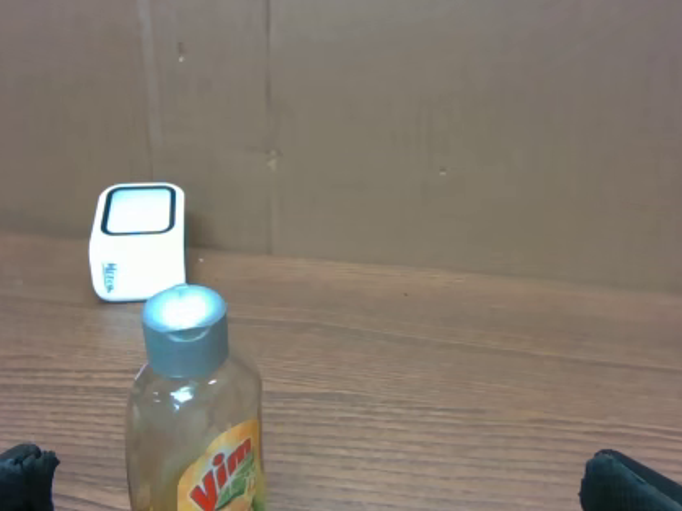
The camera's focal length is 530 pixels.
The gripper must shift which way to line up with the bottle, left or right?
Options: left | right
left
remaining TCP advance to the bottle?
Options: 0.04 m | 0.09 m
0.09 m
